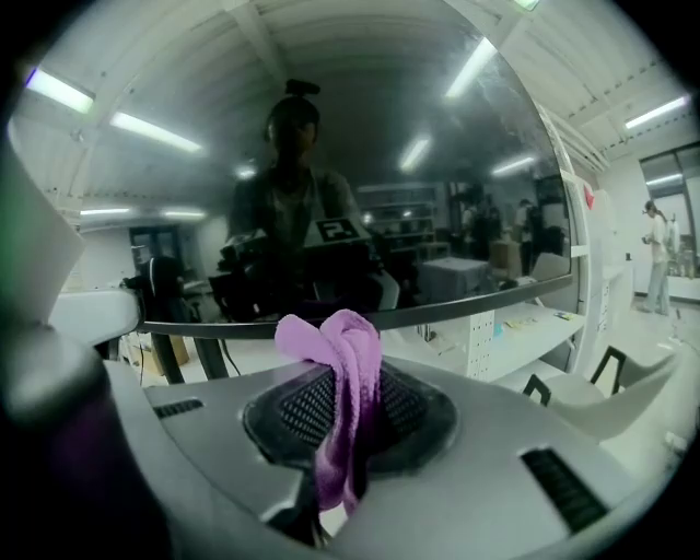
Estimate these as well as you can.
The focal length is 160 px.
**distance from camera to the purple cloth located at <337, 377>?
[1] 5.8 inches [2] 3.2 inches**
2

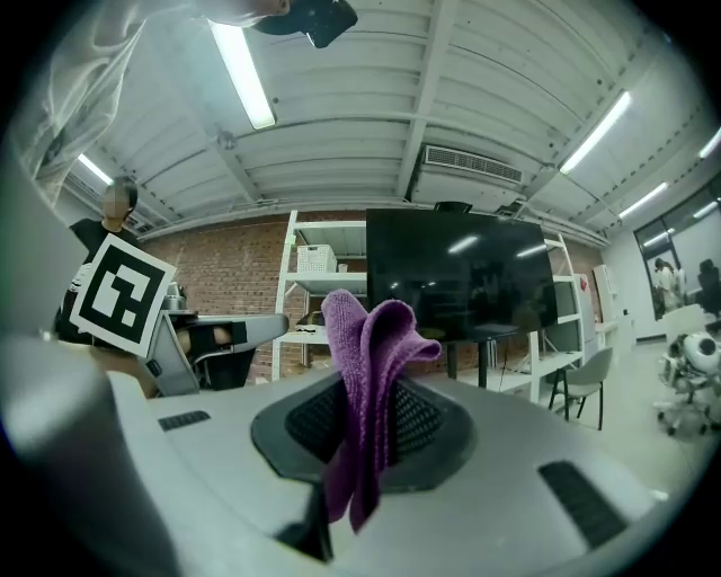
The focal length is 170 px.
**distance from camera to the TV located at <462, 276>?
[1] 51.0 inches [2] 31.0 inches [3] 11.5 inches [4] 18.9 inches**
2

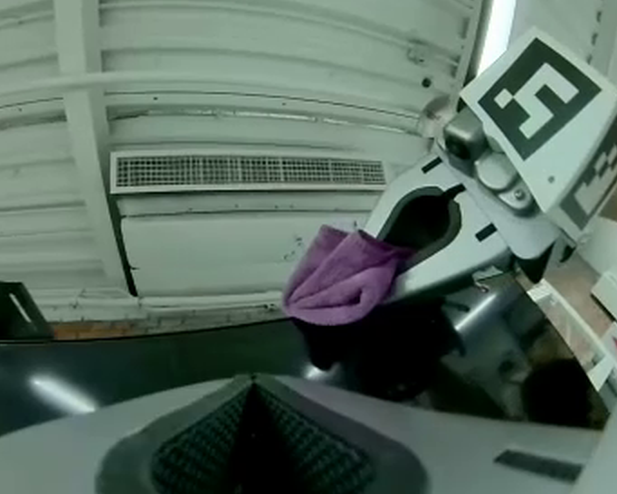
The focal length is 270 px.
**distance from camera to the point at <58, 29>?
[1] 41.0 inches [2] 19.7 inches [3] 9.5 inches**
2

